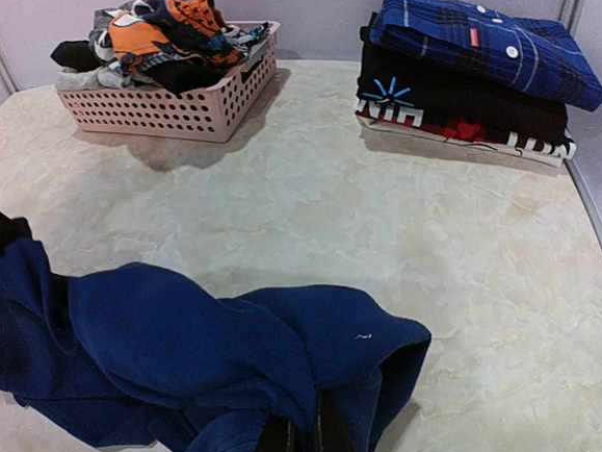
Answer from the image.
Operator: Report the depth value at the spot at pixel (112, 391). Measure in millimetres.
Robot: ~202 mm
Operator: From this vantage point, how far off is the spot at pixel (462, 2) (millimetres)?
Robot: ~397 mm
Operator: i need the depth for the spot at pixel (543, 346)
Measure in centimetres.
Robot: ~23.6 cm
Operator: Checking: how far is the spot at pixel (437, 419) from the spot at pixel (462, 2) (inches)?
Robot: ~19.9 in
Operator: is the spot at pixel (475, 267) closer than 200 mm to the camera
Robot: no
